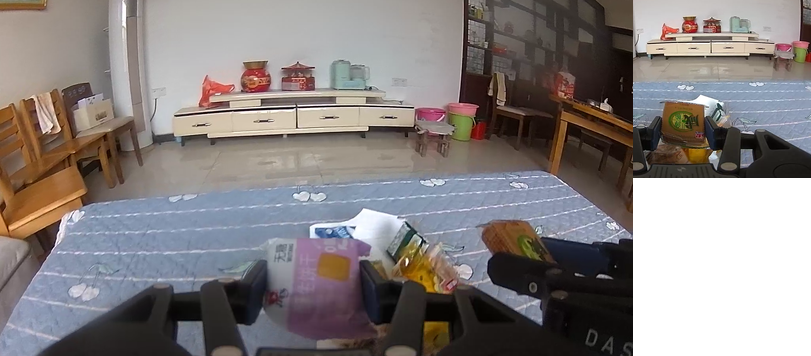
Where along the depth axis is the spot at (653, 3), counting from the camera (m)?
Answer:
Looks like 2.25 metres.
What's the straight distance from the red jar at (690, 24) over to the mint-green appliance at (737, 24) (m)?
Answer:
I'd say 0.76 metres.
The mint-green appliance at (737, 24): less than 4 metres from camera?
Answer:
yes
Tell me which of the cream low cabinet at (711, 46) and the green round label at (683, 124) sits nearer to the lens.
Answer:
I'd say the green round label.
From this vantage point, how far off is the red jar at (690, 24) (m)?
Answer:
2.38 metres, roughly.
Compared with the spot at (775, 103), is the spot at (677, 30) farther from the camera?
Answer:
yes
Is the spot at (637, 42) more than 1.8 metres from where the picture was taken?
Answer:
yes
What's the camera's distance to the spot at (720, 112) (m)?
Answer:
It's roughly 0.36 metres from the lens.
